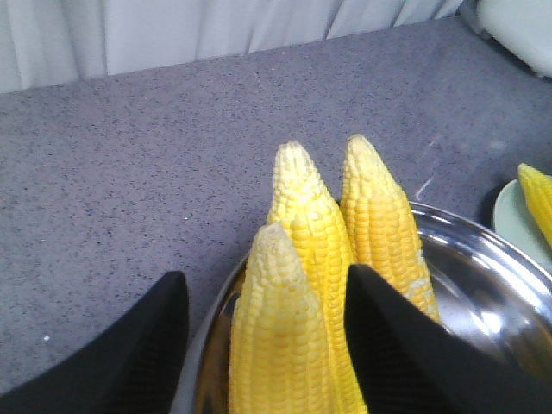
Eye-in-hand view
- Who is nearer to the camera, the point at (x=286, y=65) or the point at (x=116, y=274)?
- The point at (x=116, y=274)
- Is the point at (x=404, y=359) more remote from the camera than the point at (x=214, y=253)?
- No
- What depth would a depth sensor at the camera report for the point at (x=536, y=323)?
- 27.3 cm
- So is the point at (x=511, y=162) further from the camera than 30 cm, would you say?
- Yes
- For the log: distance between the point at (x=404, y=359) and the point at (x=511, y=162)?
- 55.6 cm
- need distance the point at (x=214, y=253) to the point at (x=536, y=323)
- 24.5 cm
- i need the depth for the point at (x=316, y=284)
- 20.7 cm
